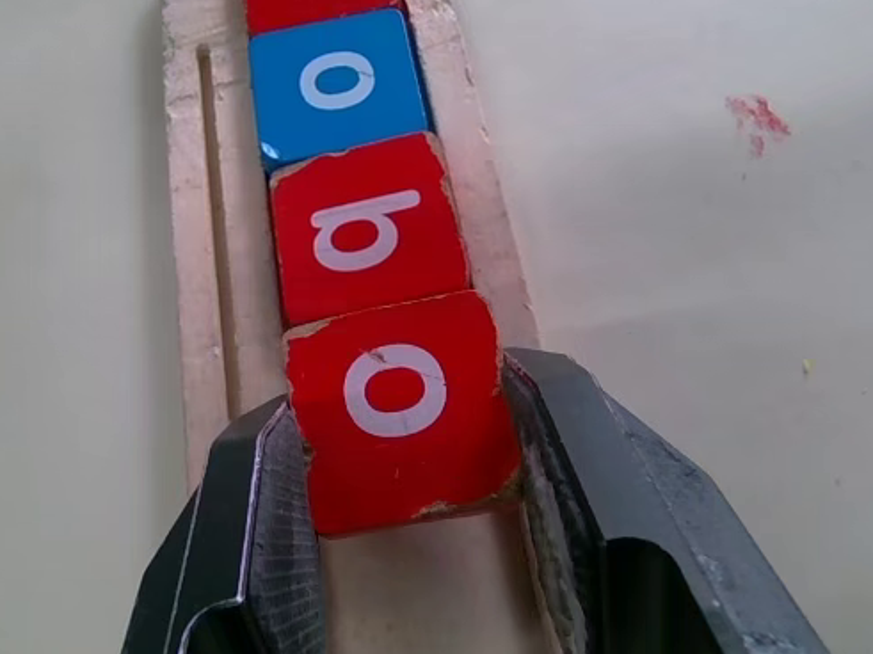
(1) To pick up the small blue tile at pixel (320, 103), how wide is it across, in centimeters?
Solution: ~3.0 cm
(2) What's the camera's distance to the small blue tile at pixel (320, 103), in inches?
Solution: ~5.0 in
